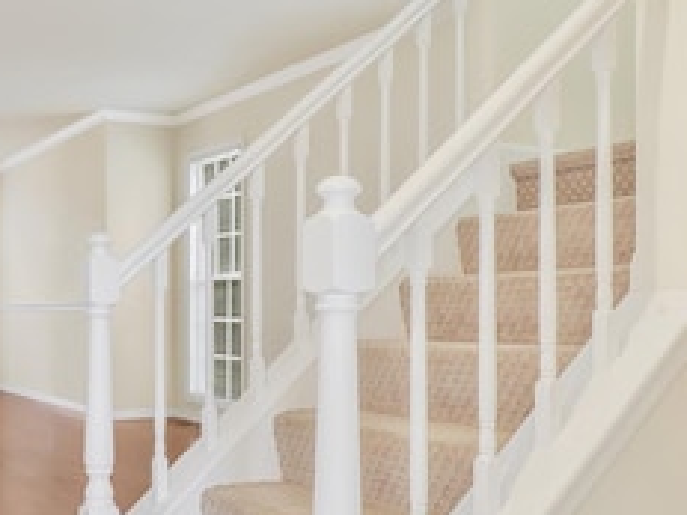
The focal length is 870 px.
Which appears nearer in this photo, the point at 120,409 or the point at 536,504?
the point at 536,504

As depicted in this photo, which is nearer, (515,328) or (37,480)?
(515,328)

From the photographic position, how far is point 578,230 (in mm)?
2477

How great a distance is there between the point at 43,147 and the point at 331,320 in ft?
22.1

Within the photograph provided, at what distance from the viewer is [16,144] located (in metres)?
7.50

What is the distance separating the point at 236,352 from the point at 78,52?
2.25 metres

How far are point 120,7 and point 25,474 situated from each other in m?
2.43

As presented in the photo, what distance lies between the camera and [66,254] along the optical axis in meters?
7.05

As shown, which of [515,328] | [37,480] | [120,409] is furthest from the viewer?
[120,409]

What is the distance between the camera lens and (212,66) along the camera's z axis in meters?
5.59

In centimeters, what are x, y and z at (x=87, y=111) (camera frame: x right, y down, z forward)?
(-196, -111, 650)

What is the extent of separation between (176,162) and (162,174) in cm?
15

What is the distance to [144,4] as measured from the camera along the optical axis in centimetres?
443

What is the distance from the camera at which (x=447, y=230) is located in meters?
3.11

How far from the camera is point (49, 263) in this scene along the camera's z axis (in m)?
7.33

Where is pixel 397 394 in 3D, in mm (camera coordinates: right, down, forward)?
(125, 368, 2381)

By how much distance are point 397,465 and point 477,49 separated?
1604 mm

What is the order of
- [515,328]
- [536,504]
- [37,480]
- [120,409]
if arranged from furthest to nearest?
1. [120,409]
2. [37,480]
3. [515,328]
4. [536,504]

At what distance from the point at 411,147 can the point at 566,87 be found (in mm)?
1488

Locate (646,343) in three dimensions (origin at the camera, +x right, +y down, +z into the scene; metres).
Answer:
(0.52, 0.16, 1.69)

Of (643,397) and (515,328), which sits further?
(515,328)

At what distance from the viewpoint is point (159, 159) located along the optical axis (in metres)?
6.75

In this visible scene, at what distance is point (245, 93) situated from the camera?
6092mm
